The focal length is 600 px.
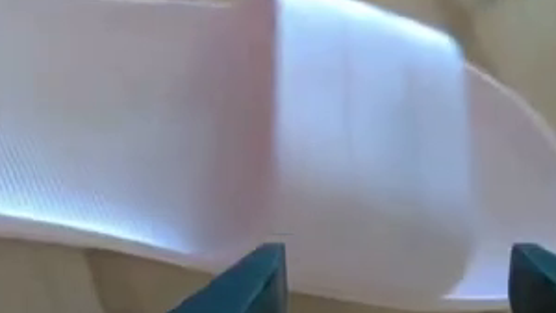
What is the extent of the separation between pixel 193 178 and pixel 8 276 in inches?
2.63

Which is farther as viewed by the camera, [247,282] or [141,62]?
[141,62]

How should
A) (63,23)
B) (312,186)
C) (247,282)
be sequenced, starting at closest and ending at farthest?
(247,282) → (312,186) → (63,23)

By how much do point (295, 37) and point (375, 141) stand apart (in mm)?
38

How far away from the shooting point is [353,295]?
0.614ft

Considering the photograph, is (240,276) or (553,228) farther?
(553,228)

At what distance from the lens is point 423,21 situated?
0.253m

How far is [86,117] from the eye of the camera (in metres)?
0.201

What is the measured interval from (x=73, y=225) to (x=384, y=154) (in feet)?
0.306

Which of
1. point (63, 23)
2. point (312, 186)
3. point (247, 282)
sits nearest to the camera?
point (247, 282)

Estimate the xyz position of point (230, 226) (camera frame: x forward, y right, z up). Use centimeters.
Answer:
(18.3, -1.3, -2.1)

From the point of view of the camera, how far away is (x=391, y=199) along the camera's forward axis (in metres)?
0.173

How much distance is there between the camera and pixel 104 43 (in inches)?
8.26

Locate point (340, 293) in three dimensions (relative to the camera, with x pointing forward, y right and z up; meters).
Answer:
(0.186, 0.020, -0.043)

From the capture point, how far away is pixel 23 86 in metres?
0.201

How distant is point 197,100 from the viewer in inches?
7.99

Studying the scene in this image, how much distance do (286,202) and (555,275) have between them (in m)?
0.090

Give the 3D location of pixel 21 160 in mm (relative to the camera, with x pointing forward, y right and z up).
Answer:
(193, -76, -1)

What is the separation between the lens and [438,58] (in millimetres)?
194

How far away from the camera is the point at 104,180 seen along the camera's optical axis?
0.637 feet

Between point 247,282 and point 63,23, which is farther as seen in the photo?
point 63,23

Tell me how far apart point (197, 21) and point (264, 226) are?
8.1cm

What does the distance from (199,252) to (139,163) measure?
35 millimetres
